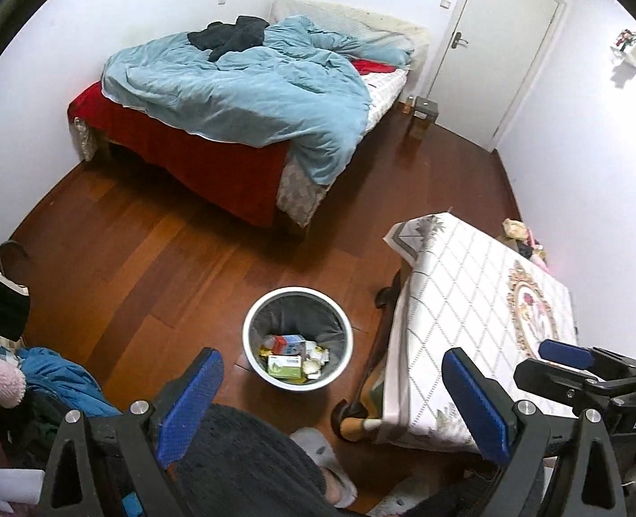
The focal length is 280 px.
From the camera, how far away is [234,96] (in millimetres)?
674

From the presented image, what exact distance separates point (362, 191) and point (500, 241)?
778mm

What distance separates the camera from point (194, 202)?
1.127 m

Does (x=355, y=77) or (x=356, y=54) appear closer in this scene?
(x=355, y=77)

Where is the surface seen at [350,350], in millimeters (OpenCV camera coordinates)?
(71, 204, 584)

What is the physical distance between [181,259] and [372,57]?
1877 millimetres

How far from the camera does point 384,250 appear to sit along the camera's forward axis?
1146mm

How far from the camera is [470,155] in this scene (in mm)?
2052

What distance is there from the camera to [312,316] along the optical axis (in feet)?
2.276

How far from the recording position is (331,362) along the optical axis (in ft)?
2.168

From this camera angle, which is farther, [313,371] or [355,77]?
[355,77]

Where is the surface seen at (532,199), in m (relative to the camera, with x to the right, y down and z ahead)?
(1.429, -0.419, 1.390)

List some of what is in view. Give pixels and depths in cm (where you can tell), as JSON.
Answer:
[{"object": "table", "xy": [472, 298], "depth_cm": 52.8}, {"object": "bed", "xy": [239, 96], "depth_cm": 67.3}, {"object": "white door", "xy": [495, 51]}, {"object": "round white trash bin", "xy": [298, 338], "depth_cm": 72.8}]

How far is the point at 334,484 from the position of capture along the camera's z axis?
1.633 feet

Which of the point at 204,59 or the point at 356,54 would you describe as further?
the point at 356,54

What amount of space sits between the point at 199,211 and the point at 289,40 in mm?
1108

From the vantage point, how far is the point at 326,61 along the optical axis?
109.6 centimetres

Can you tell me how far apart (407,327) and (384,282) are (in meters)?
0.570
